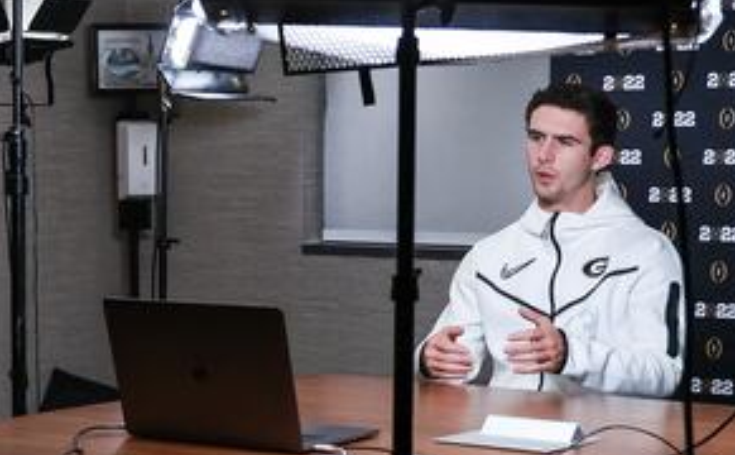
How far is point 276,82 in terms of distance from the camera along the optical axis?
17.8 ft

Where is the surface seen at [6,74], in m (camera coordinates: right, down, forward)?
(-1.34, -0.57, 5.30)

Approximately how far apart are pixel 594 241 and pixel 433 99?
1.95 m

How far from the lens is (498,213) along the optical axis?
4.92m

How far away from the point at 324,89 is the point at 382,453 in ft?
11.0

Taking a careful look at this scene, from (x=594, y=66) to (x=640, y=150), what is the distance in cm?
32

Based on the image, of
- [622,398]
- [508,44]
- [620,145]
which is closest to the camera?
[508,44]

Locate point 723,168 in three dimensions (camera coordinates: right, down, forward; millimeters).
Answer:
(1127, -187, 4392)

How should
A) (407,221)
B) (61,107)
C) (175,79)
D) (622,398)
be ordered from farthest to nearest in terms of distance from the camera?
(61,107) > (175,79) > (622,398) > (407,221)

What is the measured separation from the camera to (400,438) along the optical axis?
55.4 inches

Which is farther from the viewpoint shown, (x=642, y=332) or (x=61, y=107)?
(x=61, y=107)

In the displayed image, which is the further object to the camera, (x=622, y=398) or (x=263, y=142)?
(x=263, y=142)

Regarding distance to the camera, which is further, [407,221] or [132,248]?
[132,248]

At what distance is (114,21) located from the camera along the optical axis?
5660 mm

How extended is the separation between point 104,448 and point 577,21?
0.96 meters

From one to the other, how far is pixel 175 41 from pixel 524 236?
940 millimetres

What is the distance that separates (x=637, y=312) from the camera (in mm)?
3004

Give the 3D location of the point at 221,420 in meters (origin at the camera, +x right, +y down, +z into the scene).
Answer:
(-0.22, 0.28, 2.10)

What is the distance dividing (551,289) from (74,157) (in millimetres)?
2877

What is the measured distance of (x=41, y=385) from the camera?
5500mm

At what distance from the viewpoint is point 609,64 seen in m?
4.62

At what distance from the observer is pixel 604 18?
1.63 meters

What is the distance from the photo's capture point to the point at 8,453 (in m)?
2.09
